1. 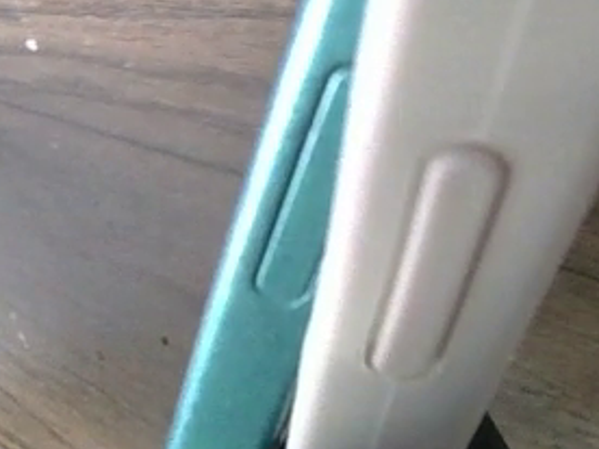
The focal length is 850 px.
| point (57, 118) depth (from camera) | 0.247 m |
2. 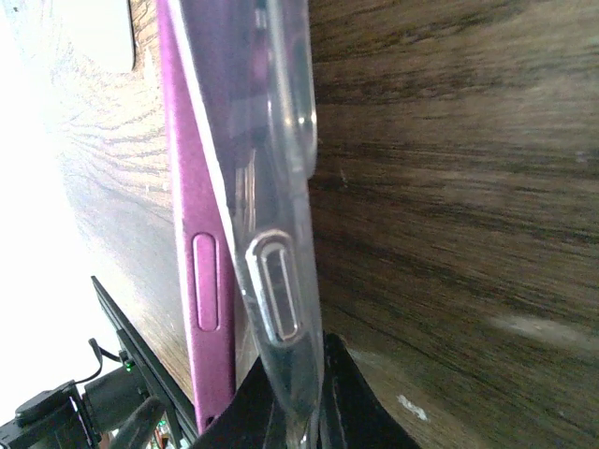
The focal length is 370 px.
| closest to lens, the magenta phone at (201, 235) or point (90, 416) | the magenta phone at (201, 235) |
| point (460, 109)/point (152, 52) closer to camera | point (460, 109) |
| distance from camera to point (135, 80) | 0.183 m |
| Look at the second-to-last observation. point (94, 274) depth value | 0.266 m |
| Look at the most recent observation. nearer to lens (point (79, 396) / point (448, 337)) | point (448, 337) |
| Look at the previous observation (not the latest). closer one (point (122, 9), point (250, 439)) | point (250, 439) |
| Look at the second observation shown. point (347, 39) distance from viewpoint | 0.077 m |
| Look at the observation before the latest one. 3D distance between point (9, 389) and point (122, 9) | 0.217 m |
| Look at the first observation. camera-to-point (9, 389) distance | 0.367 m |
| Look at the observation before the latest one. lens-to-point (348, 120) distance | 0.046 m |
